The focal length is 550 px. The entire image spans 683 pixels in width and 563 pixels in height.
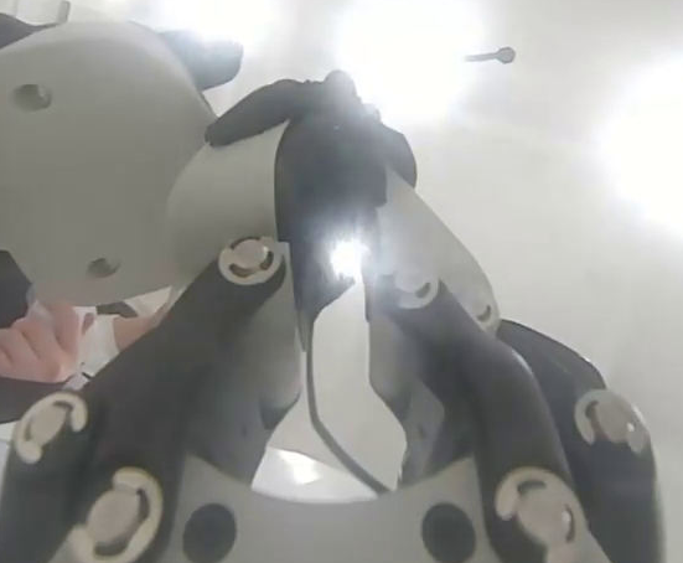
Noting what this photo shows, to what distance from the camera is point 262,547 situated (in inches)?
2.78

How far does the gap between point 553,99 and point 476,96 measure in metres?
0.696

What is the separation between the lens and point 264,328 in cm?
9.5

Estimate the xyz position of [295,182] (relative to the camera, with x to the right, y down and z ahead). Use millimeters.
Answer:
(-10, -22, 117)

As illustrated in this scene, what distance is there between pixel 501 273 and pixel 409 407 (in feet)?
18.235

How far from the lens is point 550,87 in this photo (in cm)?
455.7

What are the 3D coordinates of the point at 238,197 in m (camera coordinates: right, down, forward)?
(-0.023, -0.020, 0.121)

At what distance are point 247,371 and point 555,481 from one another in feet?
0.153

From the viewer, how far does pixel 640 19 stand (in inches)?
157.60

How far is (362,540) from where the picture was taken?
70 mm

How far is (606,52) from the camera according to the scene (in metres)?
4.220

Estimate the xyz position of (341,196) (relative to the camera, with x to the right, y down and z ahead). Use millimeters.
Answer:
(0, -19, 115)

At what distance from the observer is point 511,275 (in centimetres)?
539.5

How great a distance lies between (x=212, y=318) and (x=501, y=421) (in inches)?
1.77

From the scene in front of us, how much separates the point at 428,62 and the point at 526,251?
6.623 ft

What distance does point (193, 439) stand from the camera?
8.2 centimetres

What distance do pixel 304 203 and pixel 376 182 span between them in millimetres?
16

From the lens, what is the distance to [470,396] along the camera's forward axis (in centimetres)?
8.4
